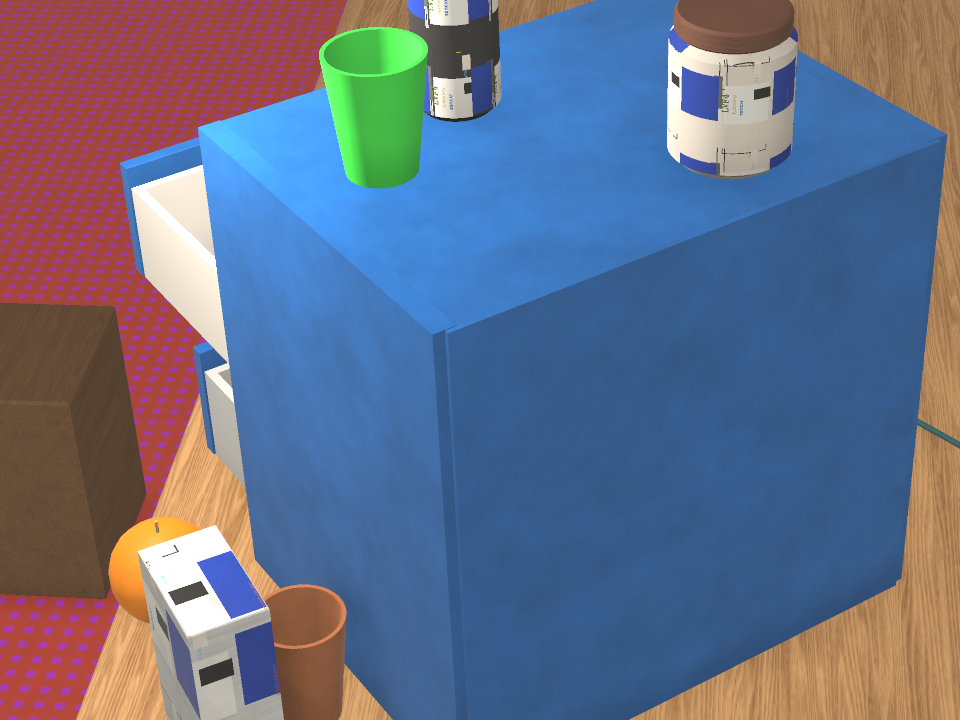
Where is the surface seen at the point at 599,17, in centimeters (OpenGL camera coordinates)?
(8.8, 25.3, -153.2)

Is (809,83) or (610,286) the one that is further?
(809,83)

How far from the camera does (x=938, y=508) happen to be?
5.441 ft

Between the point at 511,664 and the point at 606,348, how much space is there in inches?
9.34

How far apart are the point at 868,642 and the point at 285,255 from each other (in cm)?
52.9

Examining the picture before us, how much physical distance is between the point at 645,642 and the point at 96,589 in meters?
1.662

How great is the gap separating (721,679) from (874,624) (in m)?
0.131

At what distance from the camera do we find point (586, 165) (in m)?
1.355

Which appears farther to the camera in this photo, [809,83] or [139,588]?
[139,588]

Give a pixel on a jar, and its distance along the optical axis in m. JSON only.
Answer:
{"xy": [731, 86], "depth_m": 1.289}

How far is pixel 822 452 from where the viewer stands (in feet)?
4.773

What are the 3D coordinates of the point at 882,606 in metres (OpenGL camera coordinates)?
(0.304, -0.186, -1.567)

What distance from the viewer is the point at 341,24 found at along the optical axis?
2.414 meters

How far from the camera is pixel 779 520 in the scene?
4.807ft

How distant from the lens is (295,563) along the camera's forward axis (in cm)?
155.7

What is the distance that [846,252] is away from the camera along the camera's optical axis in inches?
53.73

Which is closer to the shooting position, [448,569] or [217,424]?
[448,569]

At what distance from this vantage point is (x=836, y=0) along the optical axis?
2.416m
